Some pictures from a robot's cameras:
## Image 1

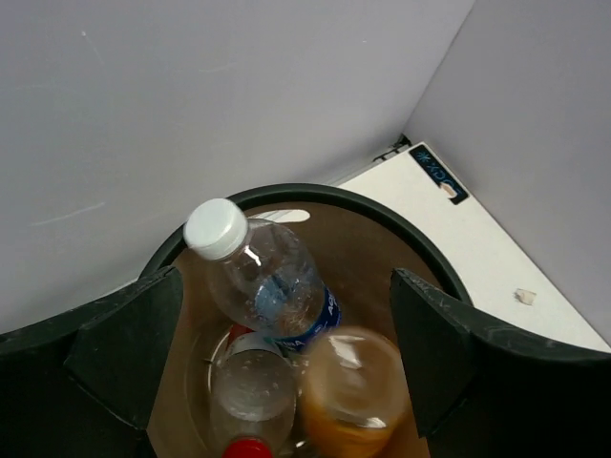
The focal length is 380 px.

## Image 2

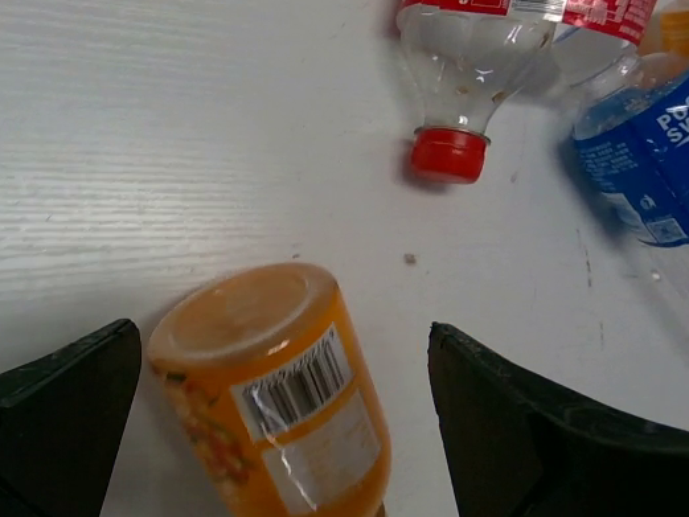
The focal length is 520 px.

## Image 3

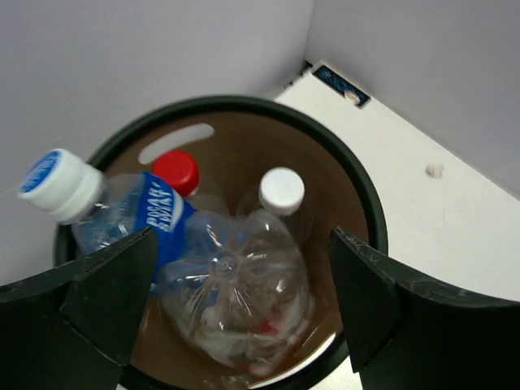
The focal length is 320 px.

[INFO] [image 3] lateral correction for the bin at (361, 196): right
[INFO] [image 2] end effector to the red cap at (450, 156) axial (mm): 91
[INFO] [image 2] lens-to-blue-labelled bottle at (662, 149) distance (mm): 226
